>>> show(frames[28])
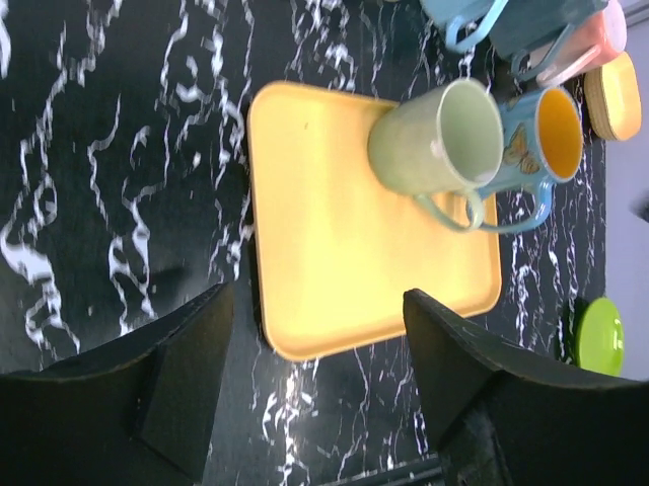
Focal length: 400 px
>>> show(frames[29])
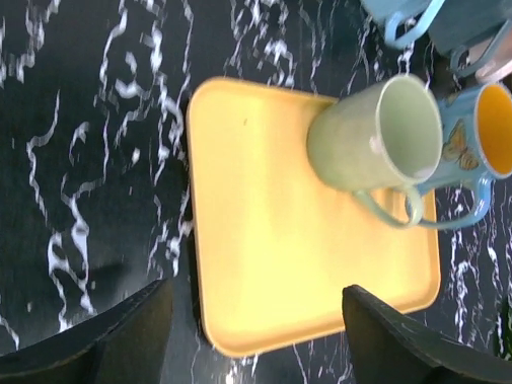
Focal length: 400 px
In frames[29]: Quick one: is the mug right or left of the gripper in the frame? right
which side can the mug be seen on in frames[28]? right
